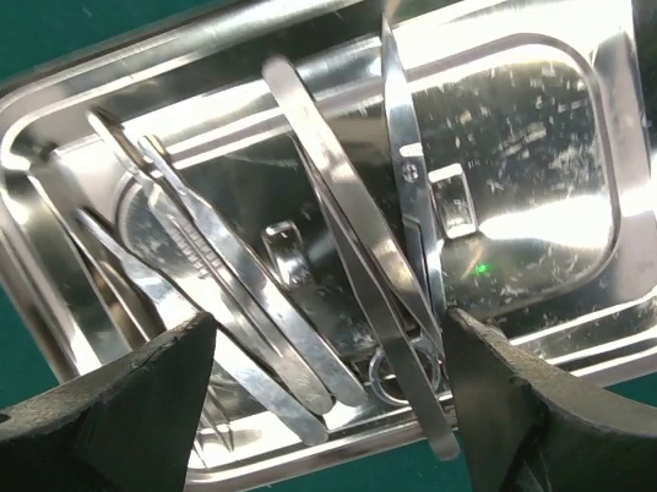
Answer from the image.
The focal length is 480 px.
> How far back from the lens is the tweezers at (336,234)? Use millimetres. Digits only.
167
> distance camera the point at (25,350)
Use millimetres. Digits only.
186
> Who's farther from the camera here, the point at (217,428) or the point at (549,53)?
point at (217,428)
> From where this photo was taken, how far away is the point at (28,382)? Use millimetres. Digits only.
190
